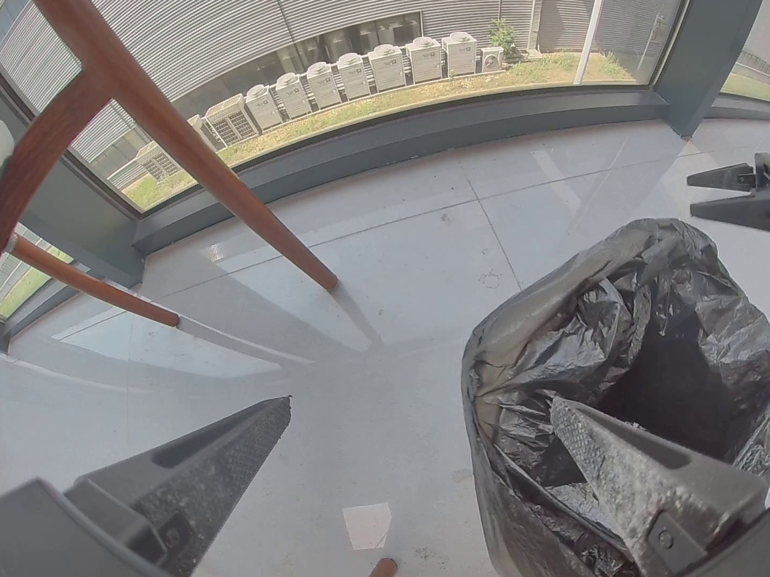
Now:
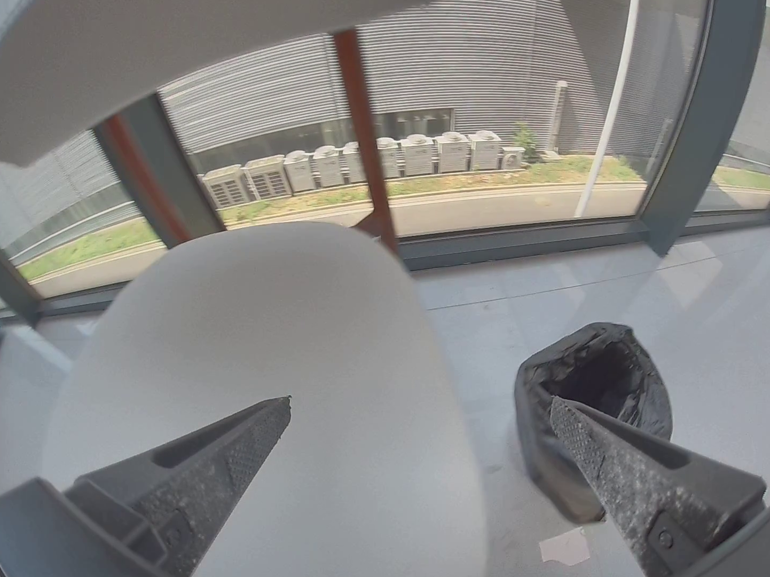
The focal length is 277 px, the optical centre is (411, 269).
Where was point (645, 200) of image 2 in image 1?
[659, 66]
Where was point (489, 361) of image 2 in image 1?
[451, 301]
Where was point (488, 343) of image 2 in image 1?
[448, 272]
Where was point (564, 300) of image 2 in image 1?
[564, 197]
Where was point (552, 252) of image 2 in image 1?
[540, 131]
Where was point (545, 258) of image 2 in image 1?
[531, 139]
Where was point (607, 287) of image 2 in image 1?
[623, 177]
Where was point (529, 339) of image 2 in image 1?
[513, 260]
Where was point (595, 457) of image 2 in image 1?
on the gripper
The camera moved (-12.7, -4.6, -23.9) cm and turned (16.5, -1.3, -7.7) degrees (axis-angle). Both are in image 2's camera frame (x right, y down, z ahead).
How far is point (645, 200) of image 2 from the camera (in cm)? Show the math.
Same point in image 1: (659, 66)
Lens distortion: too large to triangulate
Depth by eye ≈ 82.2 cm
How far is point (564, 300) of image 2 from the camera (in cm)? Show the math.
Same point in image 1: (564, 197)
Lens distortion: too large to triangulate
Depth by eye ≈ 71.1 cm
